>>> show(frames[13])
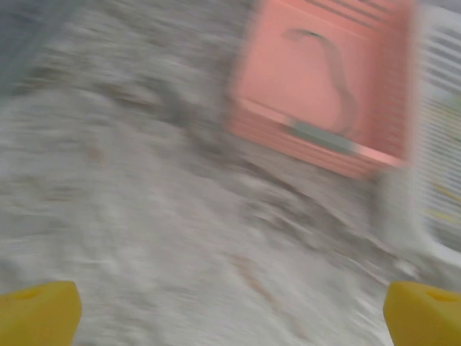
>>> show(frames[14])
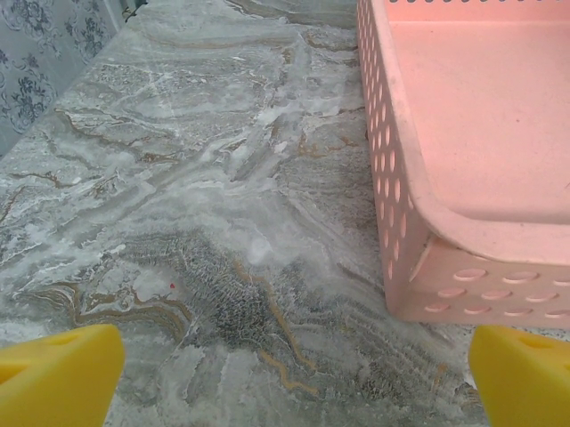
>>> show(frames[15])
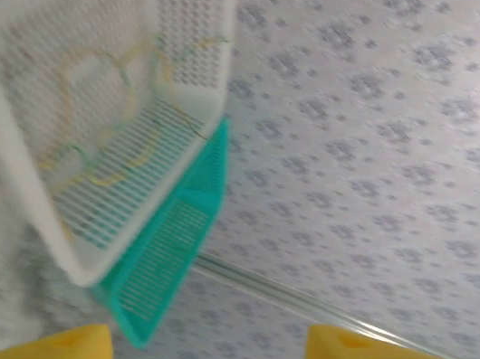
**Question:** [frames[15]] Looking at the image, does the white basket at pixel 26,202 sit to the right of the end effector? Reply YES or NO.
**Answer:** NO.

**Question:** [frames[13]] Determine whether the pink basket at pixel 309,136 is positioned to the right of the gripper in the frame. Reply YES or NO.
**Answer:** YES.

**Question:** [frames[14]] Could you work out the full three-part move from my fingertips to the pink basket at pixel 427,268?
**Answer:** To touch the pink basket at pixel 427,268, the robot must shift its gripper 1.6 inches right, 0.5 inches up and 0.7 inches forward.

